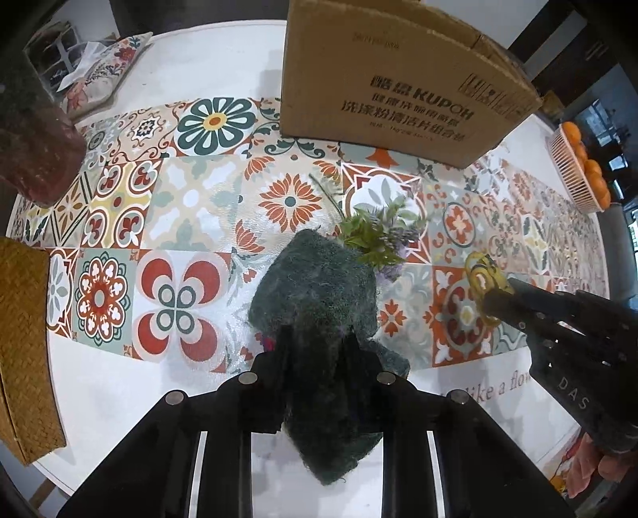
Need depth of point (x=348, y=357) from the camera. [millimeters]
About 93 millimeters.
Is point (x=302, y=291) in front of point (x=354, y=87), as seen from the camera?
Yes.
Could you estimate how far point (x=270, y=463) is from the camera (millimeters)?
About 166 millimeters.
